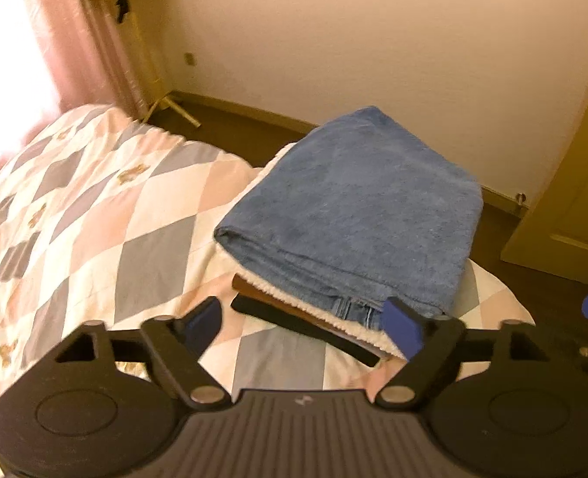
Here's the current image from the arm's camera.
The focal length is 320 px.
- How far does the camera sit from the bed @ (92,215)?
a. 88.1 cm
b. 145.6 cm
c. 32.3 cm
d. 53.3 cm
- d.
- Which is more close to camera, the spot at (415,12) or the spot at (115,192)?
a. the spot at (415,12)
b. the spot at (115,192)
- b.
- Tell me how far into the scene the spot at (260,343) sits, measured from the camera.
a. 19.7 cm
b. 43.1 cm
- b.
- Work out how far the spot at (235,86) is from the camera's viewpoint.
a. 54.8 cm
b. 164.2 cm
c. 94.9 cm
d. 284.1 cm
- b.
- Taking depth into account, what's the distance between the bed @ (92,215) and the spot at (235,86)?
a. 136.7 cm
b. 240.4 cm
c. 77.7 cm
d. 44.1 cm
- a.
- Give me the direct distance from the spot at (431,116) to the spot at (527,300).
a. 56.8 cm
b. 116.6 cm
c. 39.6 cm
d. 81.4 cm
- d.
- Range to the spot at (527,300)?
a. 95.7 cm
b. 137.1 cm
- a.
